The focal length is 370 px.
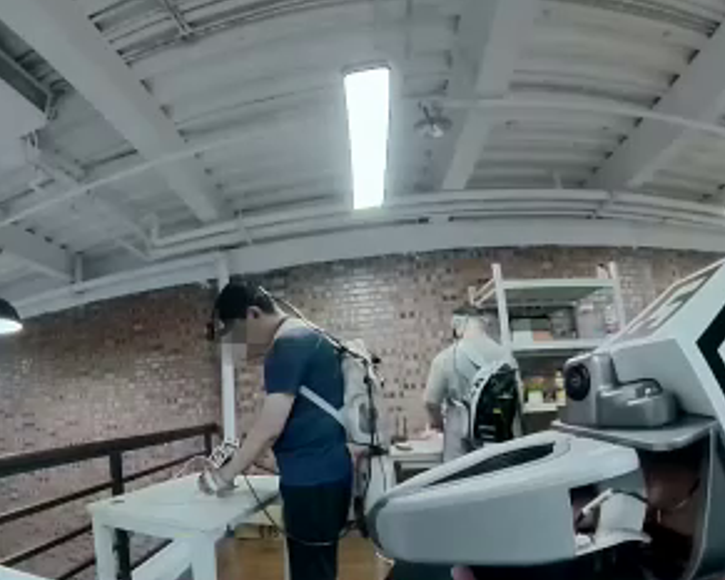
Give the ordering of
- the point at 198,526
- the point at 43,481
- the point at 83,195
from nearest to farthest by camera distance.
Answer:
the point at 198,526, the point at 83,195, the point at 43,481

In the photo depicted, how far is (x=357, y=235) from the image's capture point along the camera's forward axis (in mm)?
3792

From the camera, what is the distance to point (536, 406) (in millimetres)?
2793

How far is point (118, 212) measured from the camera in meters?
2.77

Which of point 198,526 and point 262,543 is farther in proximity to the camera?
point 262,543

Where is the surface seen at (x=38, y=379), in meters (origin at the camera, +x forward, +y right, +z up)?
(3.250, -3.726, -0.838)

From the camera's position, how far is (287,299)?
360.6 cm

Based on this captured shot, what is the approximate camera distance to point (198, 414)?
10.508ft

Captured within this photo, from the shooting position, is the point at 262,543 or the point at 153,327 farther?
the point at 153,327

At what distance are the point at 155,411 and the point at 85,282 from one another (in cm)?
170.6

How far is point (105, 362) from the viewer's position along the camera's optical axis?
3.34m

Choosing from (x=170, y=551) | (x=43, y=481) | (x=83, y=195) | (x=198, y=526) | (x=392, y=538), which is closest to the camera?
(x=392, y=538)

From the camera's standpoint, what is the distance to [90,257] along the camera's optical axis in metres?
3.78

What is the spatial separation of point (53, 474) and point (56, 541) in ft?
9.90

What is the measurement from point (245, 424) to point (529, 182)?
3.50 m

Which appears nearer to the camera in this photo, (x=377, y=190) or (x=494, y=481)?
(x=494, y=481)

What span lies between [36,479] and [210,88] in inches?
175.99

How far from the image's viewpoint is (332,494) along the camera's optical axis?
1.28 metres

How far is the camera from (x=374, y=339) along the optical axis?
11.478 feet

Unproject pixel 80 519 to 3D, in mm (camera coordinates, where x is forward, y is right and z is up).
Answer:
(2761, -2964, -2407)

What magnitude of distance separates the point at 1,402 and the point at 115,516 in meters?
4.22

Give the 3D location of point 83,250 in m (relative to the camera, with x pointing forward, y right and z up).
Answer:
(3.630, -3.056, 0.661)

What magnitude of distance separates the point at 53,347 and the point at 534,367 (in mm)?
5027
